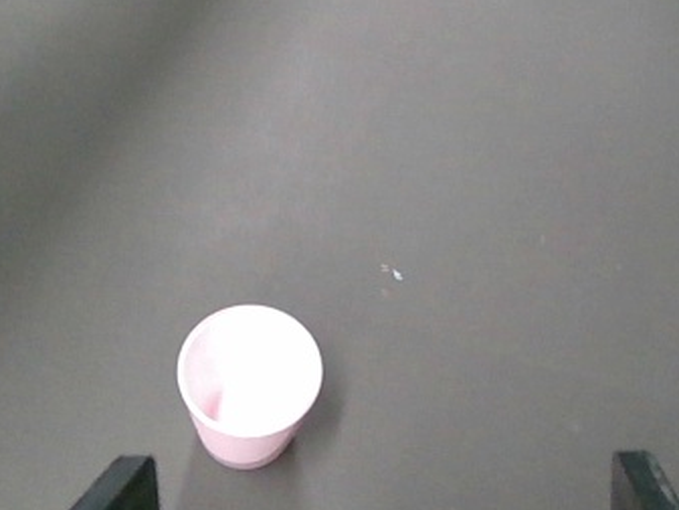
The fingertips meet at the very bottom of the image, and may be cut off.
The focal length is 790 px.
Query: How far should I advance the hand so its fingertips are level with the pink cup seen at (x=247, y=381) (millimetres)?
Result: 310 mm
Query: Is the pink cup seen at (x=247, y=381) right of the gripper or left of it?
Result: Left
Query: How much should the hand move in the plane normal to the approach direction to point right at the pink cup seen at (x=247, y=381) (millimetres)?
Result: 108 mm to the left, 70 mm down
